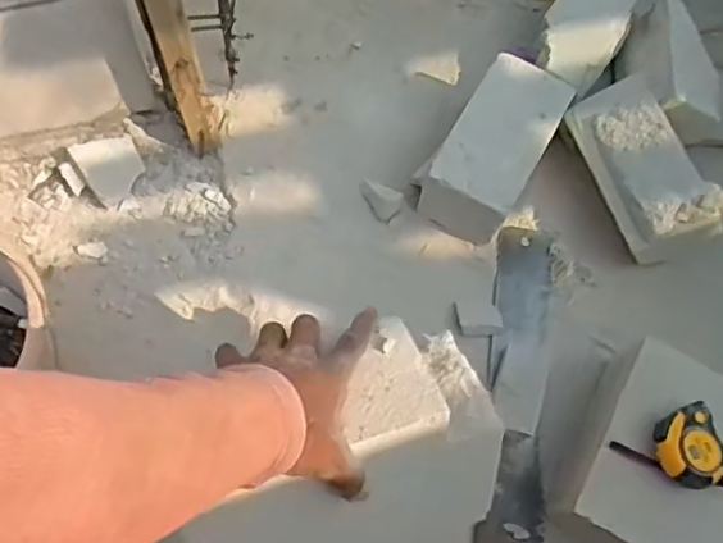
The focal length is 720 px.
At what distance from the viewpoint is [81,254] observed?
2.774 ft

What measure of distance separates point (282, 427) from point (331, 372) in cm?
7.6

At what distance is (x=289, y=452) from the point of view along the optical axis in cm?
42.3

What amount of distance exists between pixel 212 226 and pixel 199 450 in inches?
20.44

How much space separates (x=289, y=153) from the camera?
0.885 meters

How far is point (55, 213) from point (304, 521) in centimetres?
46.4

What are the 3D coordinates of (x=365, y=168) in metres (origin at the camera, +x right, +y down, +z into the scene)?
(0.005, -0.126, 0.877)

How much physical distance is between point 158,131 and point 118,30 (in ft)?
0.532

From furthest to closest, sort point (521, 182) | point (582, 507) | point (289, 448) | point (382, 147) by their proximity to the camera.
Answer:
1. point (382, 147)
2. point (521, 182)
3. point (582, 507)
4. point (289, 448)

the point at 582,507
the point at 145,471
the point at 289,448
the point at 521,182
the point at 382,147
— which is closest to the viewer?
the point at 145,471

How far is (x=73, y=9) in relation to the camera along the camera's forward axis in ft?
2.305

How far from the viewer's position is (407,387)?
0.515m

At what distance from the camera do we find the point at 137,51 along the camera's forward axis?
31.03 inches

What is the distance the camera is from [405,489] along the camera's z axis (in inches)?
28.92

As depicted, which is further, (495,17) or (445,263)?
(495,17)

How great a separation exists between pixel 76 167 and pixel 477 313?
50.1cm

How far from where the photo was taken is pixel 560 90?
831 millimetres

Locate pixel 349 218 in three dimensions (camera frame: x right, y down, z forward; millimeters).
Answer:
(-14, -63, 848)

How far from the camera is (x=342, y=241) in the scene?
0.840 meters

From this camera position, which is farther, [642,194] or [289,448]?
[642,194]

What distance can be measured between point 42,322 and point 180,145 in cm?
31.2

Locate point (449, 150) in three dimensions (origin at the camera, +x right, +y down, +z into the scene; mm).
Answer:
(98, -135, 802)

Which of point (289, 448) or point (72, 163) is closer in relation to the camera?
point (289, 448)
